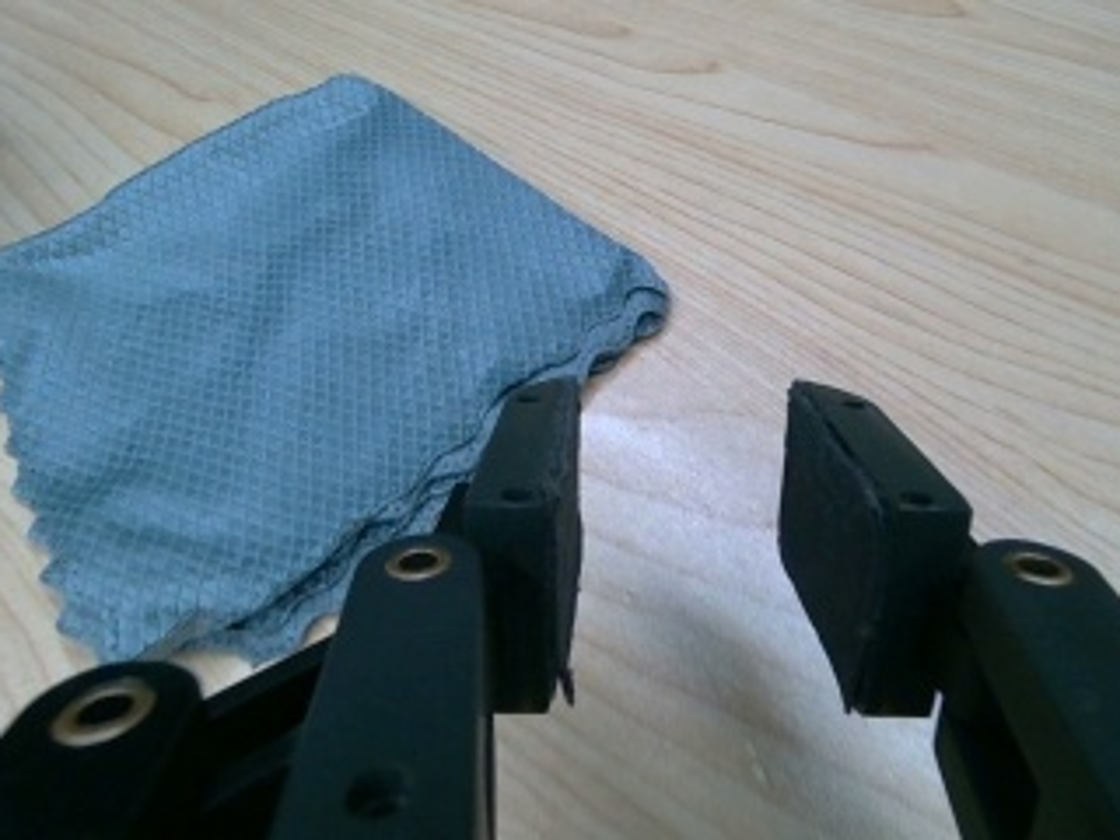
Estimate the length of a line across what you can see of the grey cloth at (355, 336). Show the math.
Actual size ≈ 12.9 cm
Edges: (29, 506), (579, 221)
Size in pixels = √((579 − 29)² + (506 − 221)²) = 619 px
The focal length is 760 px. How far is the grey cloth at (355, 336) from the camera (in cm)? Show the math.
Depth = focal length × actual size ÷ size in pixels = 760 × 12.9 ÷ 619 = 15.8 cm
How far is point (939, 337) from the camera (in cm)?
16.0
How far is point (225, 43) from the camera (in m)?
0.244
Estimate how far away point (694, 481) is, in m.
0.145
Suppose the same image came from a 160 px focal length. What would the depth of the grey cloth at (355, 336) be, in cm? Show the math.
Depth = focal length × actual size ÷ size in pixels = 160 × 12.9 ÷ 619 = 3.3 cm
